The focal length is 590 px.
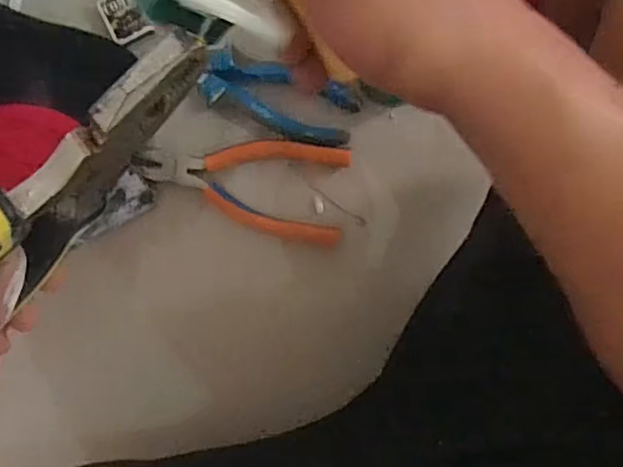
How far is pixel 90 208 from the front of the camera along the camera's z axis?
0.770 feet

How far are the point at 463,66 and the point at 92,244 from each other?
361 mm

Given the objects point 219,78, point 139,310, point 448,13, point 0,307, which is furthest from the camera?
point 139,310

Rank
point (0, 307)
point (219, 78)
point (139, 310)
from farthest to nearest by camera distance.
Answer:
point (139, 310) > point (219, 78) > point (0, 307)

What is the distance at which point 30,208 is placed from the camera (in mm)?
207

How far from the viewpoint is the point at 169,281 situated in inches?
19.37

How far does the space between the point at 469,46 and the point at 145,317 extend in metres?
0.375

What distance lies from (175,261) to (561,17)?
328mm

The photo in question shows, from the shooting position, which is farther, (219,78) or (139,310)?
(139,310)

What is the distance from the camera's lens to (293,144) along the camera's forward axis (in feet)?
1.516

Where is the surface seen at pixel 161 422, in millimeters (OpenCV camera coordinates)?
(-130, 163, 508)

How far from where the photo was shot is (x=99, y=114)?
0.657ft

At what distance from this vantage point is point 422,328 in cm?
47.6

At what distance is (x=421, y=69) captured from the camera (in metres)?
0.202

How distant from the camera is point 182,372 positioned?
0.500 meters

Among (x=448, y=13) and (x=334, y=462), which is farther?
(x=334, y=462)

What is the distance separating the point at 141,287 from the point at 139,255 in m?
0.027

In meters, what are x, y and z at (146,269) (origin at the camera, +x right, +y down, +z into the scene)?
(-0.138, 0.030, 0.486)

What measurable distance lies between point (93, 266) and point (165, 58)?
0.320 metres

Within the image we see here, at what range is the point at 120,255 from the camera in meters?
0.480

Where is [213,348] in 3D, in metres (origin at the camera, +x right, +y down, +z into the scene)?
(-0.084, 0.097, 0.501)

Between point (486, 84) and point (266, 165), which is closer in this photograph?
point (486, 84)

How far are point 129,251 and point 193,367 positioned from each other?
11.3 centimetres
